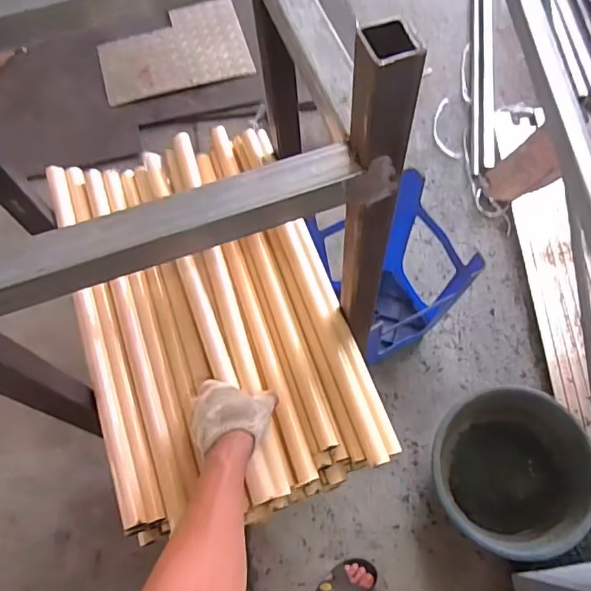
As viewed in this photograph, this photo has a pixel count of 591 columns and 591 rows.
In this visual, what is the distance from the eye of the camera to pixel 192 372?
76.1cm

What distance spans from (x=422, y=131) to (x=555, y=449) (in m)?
1.105

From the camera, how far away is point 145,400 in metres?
0.724

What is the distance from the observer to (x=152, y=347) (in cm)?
76.6

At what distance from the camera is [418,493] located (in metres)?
1.310

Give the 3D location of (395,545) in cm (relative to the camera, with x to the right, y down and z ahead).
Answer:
(25.6, 63.6, 127.9)

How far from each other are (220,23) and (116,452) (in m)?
1.734

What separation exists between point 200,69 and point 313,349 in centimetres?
145.5

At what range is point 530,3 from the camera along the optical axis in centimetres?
109.6

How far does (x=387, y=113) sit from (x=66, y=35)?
1.900 m

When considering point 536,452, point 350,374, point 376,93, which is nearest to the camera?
point 376,93

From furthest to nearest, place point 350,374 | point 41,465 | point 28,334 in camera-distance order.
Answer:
1. point 28,334
2. point 41,465
3. point 350,374

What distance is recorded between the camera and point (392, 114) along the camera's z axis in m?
0.395

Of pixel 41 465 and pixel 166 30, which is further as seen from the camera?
pixel 166 30

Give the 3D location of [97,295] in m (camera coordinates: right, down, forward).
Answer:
(-0.290, 0.001, 0.790)

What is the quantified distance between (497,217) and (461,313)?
1.131ft

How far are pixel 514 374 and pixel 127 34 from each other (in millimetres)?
1749

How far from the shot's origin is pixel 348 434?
0.695 metres

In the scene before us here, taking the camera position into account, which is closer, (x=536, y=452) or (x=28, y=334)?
(x=536, y=452)

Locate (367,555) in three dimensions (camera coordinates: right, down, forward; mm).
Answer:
(186, 658, 1277)

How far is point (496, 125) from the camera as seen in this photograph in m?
1.733

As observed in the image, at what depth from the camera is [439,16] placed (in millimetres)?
1952

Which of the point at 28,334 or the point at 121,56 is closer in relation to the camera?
the point at 28,334
